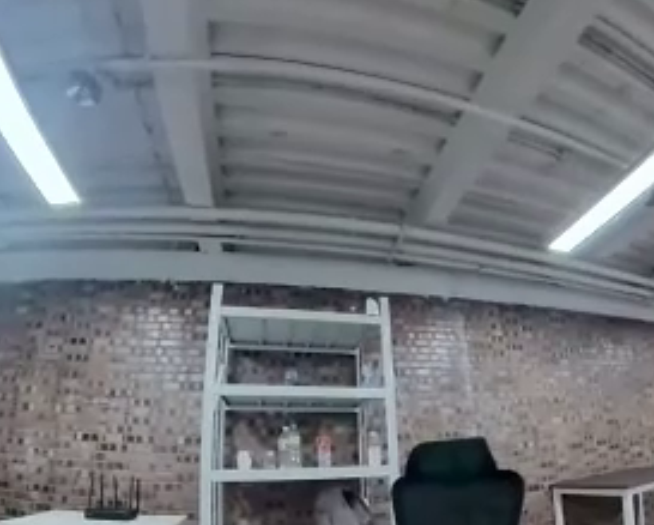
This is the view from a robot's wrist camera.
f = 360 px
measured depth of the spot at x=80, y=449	2.1 m
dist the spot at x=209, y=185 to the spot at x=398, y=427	2.1 m
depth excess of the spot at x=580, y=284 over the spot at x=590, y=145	1.0 m
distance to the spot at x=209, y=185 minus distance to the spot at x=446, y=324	-0.6 m
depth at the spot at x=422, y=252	2.9 m
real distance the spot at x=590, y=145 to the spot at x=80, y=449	4.2 m
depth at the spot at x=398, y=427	2.4 m
